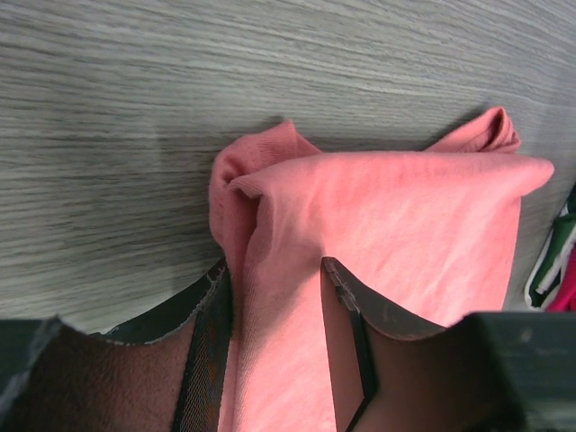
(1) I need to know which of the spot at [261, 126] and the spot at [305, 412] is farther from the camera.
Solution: It would be the spot at [305, 412].
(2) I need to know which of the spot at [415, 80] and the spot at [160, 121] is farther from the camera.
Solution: It would be the spot at [415, 80].
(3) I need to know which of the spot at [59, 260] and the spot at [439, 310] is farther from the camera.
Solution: It would be the spot at [439, 310].
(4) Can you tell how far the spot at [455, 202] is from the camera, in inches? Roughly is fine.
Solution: 8 inches.
